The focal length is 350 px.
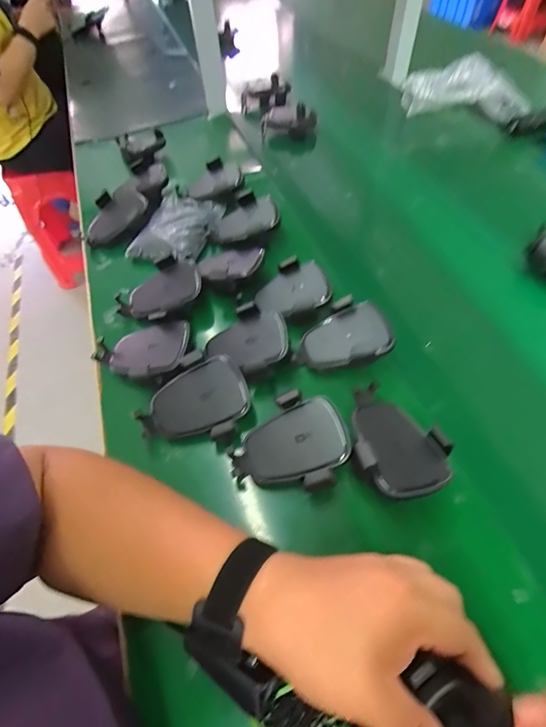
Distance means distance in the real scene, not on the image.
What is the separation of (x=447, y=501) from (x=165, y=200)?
2.020ft

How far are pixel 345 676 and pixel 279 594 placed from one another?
0.175 ft

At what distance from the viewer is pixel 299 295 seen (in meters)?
0.439

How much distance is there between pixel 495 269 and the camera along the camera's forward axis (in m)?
0.510

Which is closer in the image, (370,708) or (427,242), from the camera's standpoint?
(370,708)

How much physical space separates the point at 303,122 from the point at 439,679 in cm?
89.8

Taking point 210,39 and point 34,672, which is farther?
point 210,39

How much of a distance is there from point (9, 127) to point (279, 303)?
1.233m

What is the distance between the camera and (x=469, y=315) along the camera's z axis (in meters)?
0.538

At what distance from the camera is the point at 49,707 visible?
7.07 inches

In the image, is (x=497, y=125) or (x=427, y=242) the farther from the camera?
(x=497, y=125)

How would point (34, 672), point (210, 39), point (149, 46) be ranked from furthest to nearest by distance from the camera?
1. point (149, 46)
2. point (210, 39)
3. point (34, 672)

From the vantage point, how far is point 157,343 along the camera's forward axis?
16.45 inches

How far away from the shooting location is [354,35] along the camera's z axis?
1.226 meters

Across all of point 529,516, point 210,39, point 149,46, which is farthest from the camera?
point 149,46

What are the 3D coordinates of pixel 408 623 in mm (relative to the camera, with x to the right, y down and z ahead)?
(77, 148, 201)

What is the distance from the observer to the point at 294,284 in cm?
45.1

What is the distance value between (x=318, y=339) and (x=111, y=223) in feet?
1.272

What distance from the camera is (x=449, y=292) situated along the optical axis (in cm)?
53.5

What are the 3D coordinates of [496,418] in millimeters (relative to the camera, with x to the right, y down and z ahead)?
(346, 86, 545)

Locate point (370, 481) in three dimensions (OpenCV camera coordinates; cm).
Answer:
(8.8, 10.7, 32.0)

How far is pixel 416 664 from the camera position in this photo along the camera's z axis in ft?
0.765

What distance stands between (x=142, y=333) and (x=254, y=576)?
304 millimetres
